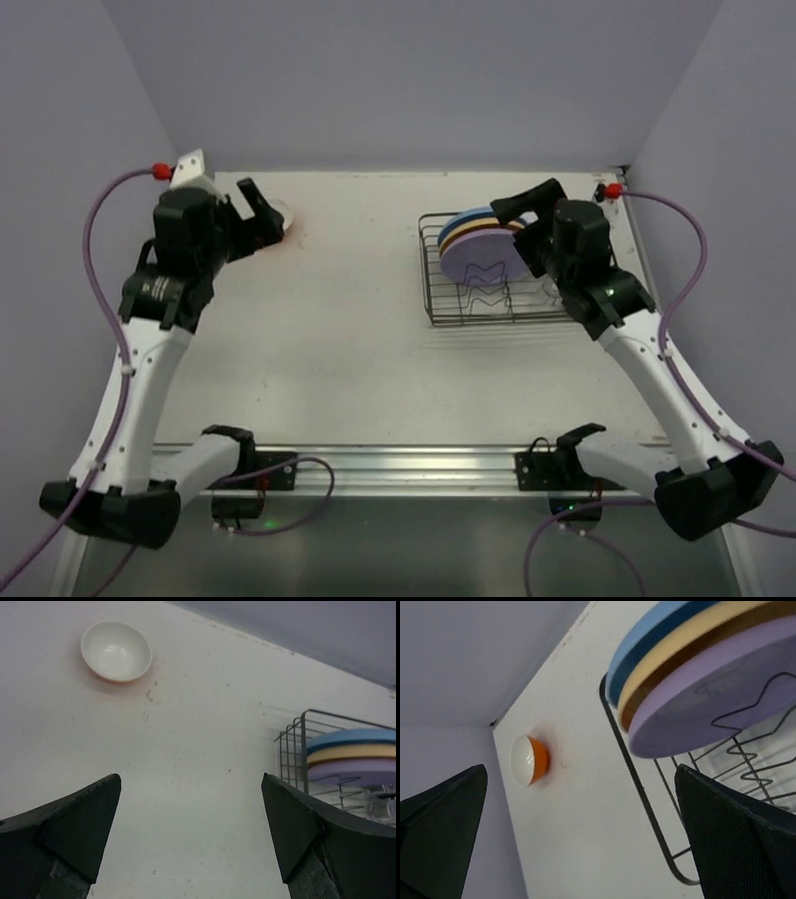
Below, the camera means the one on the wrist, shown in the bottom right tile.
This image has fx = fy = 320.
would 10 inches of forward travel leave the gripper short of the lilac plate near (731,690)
no
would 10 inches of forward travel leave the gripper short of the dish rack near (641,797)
no
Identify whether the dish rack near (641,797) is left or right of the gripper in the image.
right
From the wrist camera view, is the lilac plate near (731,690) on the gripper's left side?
no
